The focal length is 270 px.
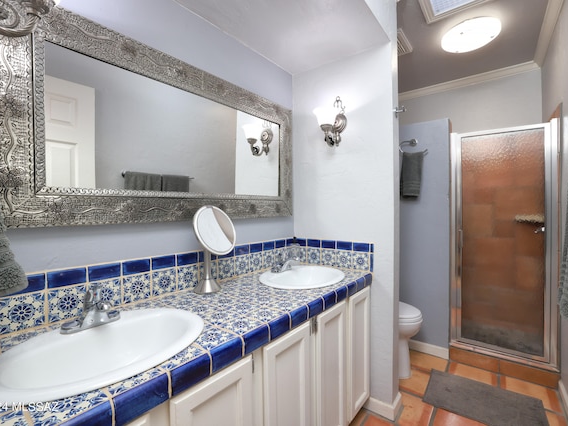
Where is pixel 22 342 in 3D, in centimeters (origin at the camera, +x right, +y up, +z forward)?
(-73, -36, 79)

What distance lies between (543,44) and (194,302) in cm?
313

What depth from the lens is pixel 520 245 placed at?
6.97 feet

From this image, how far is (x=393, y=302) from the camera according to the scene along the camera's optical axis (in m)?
1.60

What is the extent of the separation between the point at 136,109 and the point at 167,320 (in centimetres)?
86

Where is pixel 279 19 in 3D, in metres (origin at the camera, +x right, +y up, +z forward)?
(-0.02, 1.02, 1.43)

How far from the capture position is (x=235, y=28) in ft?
4.89

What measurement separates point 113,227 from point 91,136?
35 cm

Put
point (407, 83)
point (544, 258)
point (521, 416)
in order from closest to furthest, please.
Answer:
point (521, 416) < point (544, 258) < point (407, 83)

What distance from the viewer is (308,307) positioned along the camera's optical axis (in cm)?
110

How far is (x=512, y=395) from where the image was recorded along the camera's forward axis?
1.74m

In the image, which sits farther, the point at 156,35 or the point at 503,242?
the point at 503,242

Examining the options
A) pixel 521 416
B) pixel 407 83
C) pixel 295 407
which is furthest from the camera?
pixel 407 83

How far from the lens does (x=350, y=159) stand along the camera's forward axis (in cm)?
173

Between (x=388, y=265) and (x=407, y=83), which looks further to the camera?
(x=407, y=83)

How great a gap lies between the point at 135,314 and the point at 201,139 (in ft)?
2.77

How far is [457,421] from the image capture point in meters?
1.54

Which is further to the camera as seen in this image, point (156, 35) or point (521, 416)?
point (521, 416)

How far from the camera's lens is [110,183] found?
3.52ft

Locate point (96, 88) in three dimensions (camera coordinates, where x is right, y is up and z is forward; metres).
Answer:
(-0.70, 0.47, 1.04)

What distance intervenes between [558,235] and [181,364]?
7.82 feet

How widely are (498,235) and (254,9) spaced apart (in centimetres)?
243

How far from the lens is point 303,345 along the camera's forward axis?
109 centimetres
